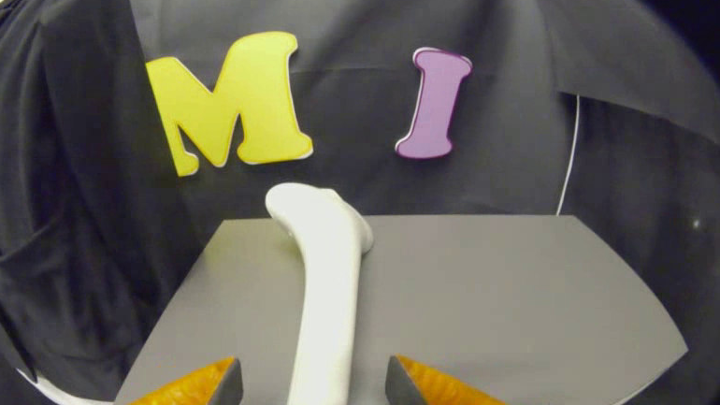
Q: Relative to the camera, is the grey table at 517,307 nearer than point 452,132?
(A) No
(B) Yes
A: B
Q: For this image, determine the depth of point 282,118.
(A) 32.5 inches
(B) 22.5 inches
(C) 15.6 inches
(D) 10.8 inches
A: B
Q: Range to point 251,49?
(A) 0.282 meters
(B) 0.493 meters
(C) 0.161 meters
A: B
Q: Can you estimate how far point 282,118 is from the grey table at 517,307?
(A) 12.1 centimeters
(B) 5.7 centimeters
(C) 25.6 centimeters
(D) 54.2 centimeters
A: D
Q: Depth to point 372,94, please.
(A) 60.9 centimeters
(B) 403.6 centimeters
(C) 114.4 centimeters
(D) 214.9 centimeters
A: A
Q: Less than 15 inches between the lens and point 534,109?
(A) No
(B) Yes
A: A
